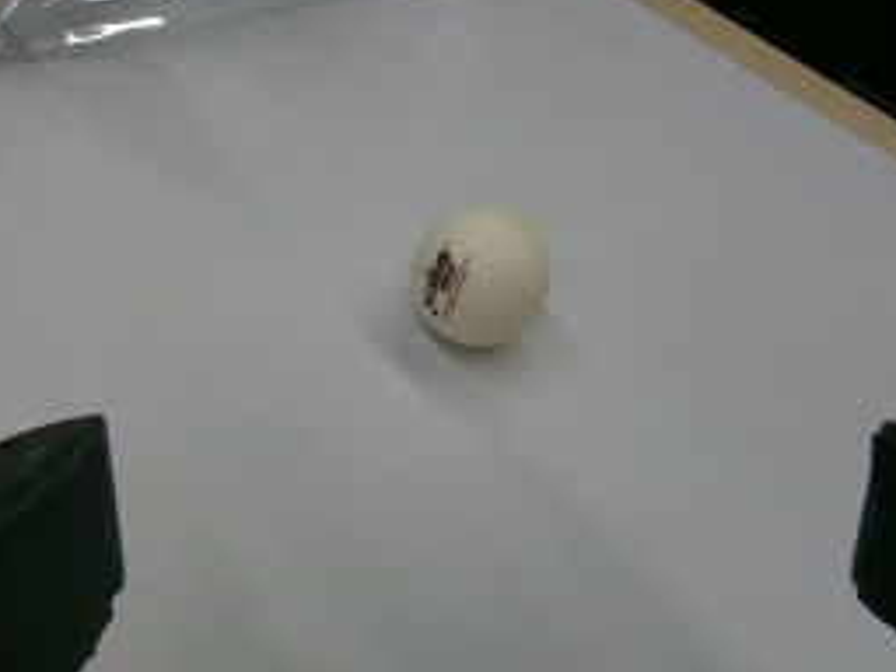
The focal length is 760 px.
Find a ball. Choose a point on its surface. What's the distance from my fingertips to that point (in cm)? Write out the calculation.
Where the fingertips would meet: at (482, 442), depth ≈ 11.2 cm
Ball: at (481, 278), depth ≈ 20.2 cm
Ahead = object depth - fingertip depth = 20.2 - 11.2 = 9.0 cm
Right of the fingertips ≈ 0.7 cm
Down from the fingertips ≈ -3.8 cm
Total distance = √(ahead² + right² + down²) = √(9.0² + 0.7² + (-3.8)²) = 9.8 cm
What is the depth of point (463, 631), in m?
0.173
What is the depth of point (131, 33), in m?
0.301
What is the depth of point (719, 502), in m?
0.210
